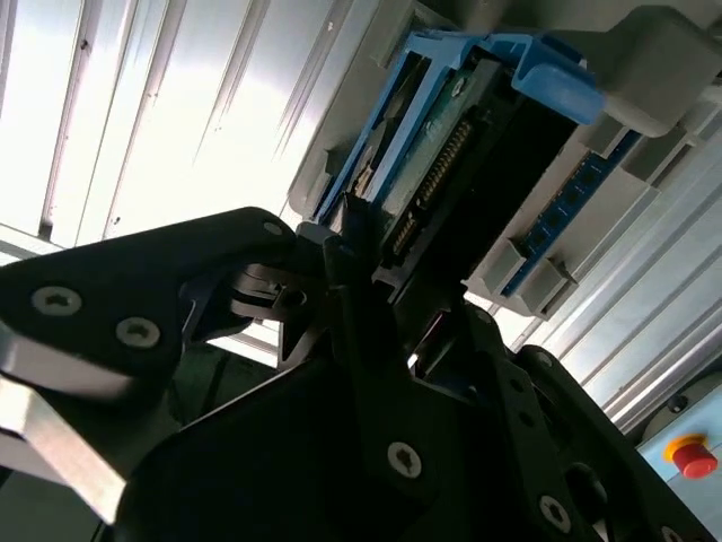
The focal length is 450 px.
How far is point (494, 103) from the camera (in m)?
0.10
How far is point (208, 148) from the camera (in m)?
0.28
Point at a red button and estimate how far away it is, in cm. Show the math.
Position in the image: (693, 460)
Opposite edges: (681, 470), (708, 452)
Apparent size = √((708 - 681)² + (470 - 452)²) = 32 px
Real size ≈ 2.6 cm
Depth = focal length × real size / apparent size = 450 × 2.6 / 32 = 36.6 cm
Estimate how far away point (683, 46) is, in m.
0.13
